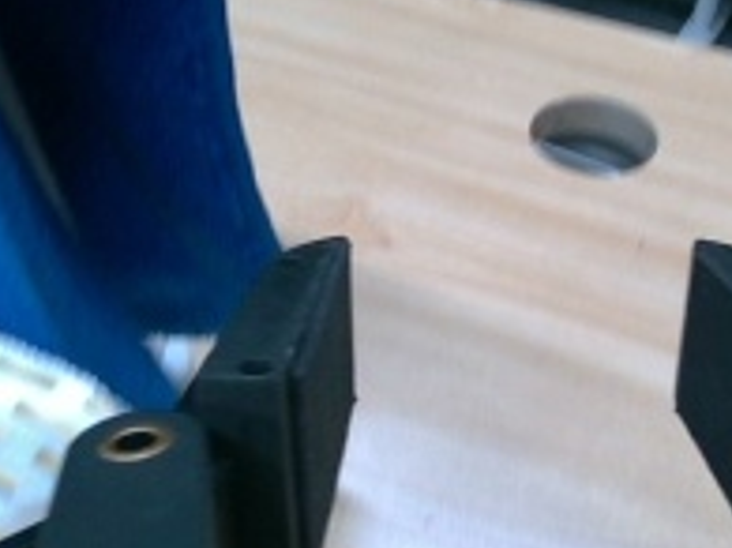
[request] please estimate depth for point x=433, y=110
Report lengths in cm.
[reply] About 32.8 cm.
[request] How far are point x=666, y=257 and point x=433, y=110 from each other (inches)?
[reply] About 4.5 in.
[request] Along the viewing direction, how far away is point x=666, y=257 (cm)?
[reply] About 26.4 cm.
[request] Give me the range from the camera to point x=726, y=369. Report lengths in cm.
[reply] About 8.9 cm.
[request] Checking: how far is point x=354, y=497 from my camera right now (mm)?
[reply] About 211 mm.
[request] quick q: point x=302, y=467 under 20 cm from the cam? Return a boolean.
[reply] True
